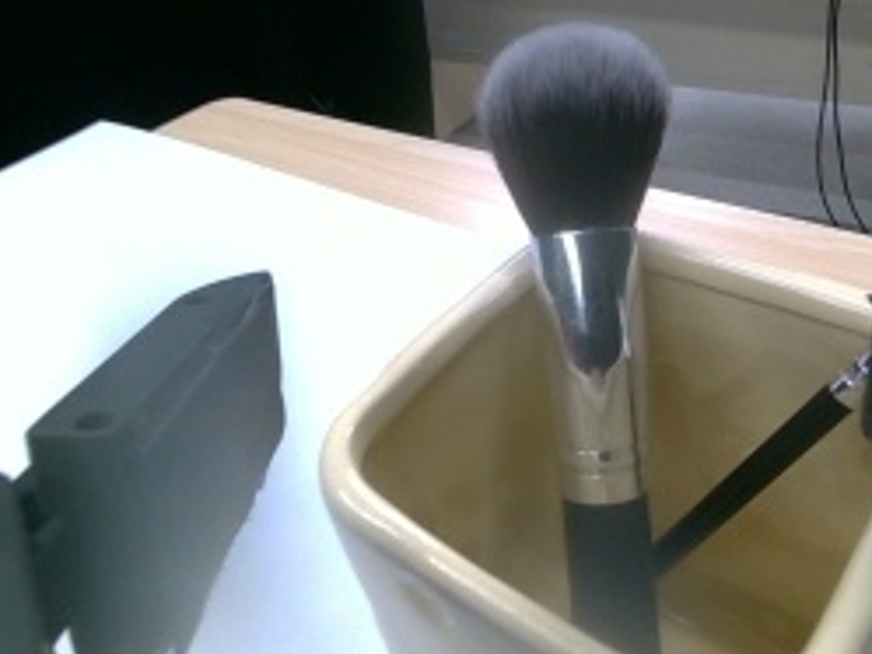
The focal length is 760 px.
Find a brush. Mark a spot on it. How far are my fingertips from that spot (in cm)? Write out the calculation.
Where the fingertips would meet: pixel (566, 308), depth ≈ 11.2 cm
Brush: pixel (572, 103), depth ≈ 13.4 cm
Ahead = object depth - fingertip depth = 13.4 - 11.2 = 2.2 cm
Right of the fingertips ≈ 0.3 cm
Down from the fingertips ≈ -3.5 cm
Straight-line distance = √(ahead² + right² + down²) = √(2.2² + 0.3² + (-3.5)²) = 4.1 cm
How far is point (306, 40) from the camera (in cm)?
143.6
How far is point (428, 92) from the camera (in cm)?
138.6
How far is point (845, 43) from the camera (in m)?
1.283
